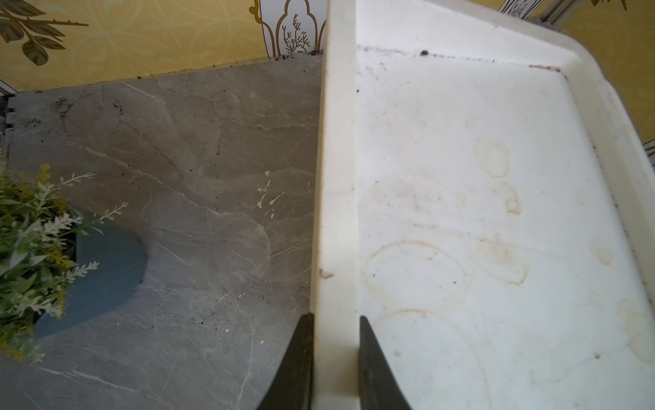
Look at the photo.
the small potted plant along-axis offset from the fingertips: 7.2 cm.
lateral correction for the small potted plant: 21.8 cm to the left.
